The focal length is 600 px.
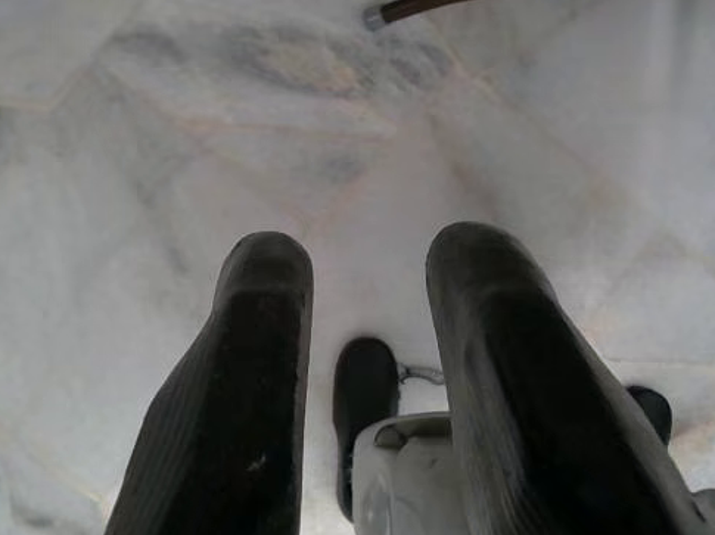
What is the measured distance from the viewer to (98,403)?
64.1cm

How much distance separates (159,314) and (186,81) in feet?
0.847

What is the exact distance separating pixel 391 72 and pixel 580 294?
0.324m

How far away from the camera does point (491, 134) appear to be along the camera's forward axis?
677 mm

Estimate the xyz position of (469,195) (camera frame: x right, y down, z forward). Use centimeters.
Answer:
(12.4, -8.1, 67.4)

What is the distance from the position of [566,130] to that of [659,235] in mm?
158

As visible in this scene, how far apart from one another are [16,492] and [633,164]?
0.763m

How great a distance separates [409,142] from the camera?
669mm

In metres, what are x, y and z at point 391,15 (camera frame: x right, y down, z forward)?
(0.037, -0.280, 0.655)

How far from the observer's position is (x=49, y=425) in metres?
0.637

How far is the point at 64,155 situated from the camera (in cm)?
64.1

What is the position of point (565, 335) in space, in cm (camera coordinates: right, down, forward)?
(2.4, 0.8, 7.2)

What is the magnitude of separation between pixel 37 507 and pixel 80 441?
82 millimetres

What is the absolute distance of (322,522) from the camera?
2.162ft

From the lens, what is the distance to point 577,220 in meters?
0.685

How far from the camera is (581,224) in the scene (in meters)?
0.685

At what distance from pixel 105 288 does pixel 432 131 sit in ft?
1.304

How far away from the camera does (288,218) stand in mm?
657
